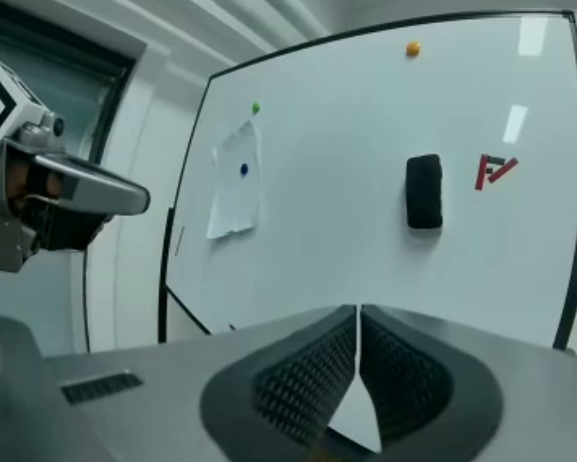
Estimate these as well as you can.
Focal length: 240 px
distance from camera to the point at <295, 117> (inches)	22
the point at <512, 174> observed depth (inches)	10
Euclidean distance the point at <310, 266> to the point at <474, 128> (inches)	16
the point at <179, 161> camera range (inches)	45
far object the point at <474, 128> vs the point at <310, 266>	point at <310, 266>
estimated 3D distance, the point at <512, 174> to the point at <436, 78> (inches)	9
the point at <297, 299> range from camera (inches)	21
